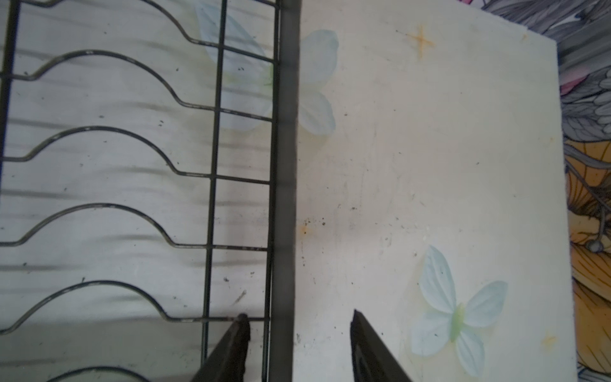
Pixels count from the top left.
(1) Depth to the surface at (313, 53), please.
A) 41.0 centimetres
B) 10.6 centimetres
C) 26.1 centimetres
D) 16.6 centimetres
Solution: D) 16.6 centimetres
(2) how far between the surface at (242, 53) and the surface at (525, 128)
A) 8.4 centimetres
B) 19.4 centimetres
C) 29.5 centimetres
D) 12.7 centimetres
Solution: C) 29.5 centimetres
(3) Can you tell how far the surface at (488, 260) is from the camera?
A) 20.3 centimetres
B) 9.5 centimetres
C) 4.5 centimetres
D) 43.1 centimetres
Solution: A) 20.3 centimetres
(4) Between the surface at (261, 79) and the surface at (488, 351), which is further from where the shot was taken?
A) the surface at (261, 79)
B) the surface at (488, 351)
Solution: B) the surface at (488, 351)
